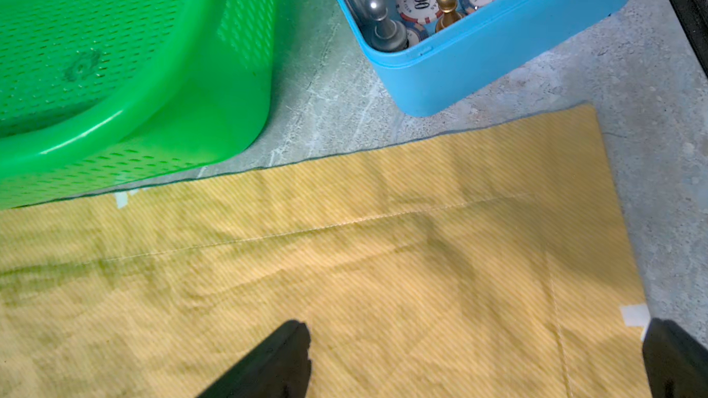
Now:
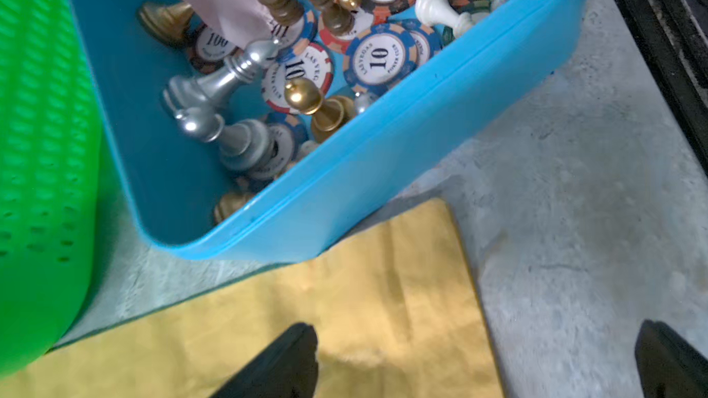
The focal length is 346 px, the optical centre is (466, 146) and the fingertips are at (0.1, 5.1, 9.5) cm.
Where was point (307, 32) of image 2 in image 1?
out of view
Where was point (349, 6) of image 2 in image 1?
out of view
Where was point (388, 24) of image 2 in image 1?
out of view
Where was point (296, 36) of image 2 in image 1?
out of view
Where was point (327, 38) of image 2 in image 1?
out of view
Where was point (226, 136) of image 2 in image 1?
[385, 23]
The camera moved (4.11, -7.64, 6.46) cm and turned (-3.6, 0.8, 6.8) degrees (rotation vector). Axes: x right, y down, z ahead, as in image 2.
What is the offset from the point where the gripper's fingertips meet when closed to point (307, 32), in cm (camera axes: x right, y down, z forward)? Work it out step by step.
Same point in image 1: out of view, so can't triangulate
Depth by eye: about 18.3 cm
Right of the camera: about -8.4 cm
Down from the camera: about -5.6 cm
From the fingertips = (right, down, depth) - fingertips = (-8.4, -5.6, 18.3) - (0.1, 5.1, 9.5) = (-8.5, -10.7, 8.8) cm
If I closed now, would that point be between the fingertips? no
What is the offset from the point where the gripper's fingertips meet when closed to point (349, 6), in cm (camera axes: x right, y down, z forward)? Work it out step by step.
Same point in image 1: out of view, so can't triangulate
Depth by eye: about 17.1 cm
Right of the camera: about -5.8 cm
Down from the camera: about -6.4 cm
From the fingertips = (right, down, depth) - fingertips = (-5.8, -6.4, 17.1) - (0.1, 5.1, 9.5) = (-5.9, -11.5, 7.6) cm
If I closed now, would that point be between the fingertips? no
